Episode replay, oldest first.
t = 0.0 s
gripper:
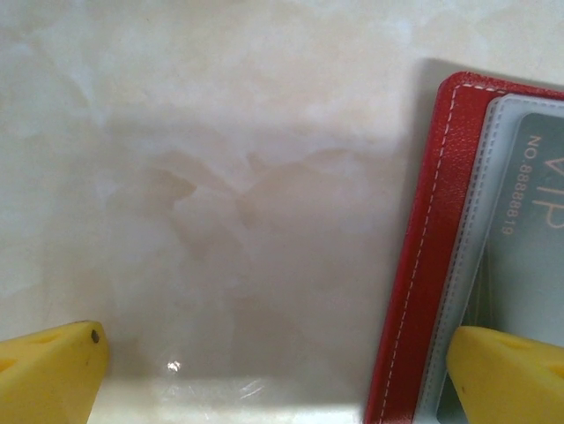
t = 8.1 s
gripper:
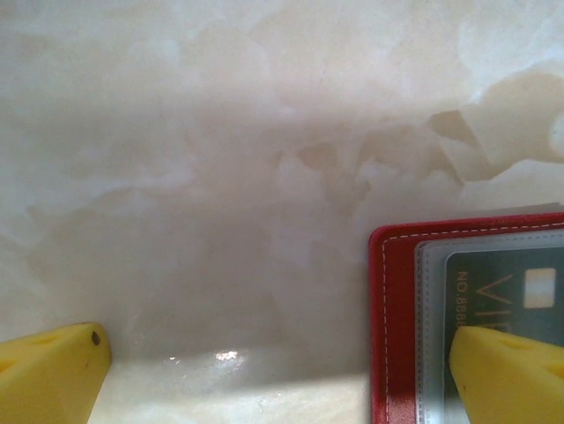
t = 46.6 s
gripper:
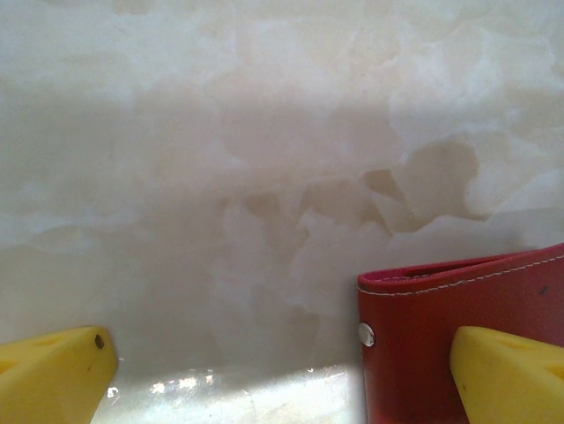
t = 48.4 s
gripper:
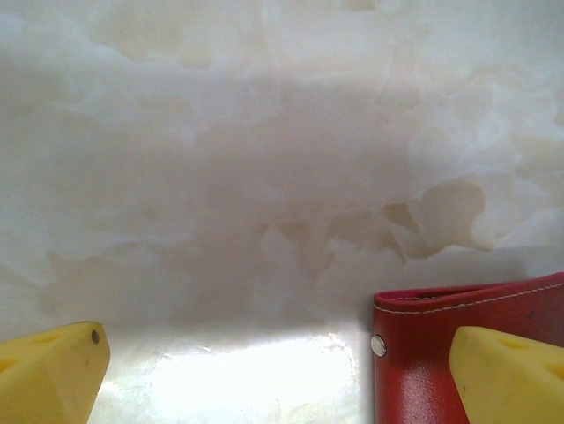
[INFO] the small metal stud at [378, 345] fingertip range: 4 centimeters
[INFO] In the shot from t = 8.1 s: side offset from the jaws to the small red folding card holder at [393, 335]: 3 centimeters to the right
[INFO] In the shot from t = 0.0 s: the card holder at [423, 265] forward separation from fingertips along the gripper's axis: 1 centimeter
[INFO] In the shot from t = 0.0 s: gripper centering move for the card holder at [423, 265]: 4 centimeters to the right and 2 centimeters up
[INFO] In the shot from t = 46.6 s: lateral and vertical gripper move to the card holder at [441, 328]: 4 centimeters to the right and 0 centimeters up
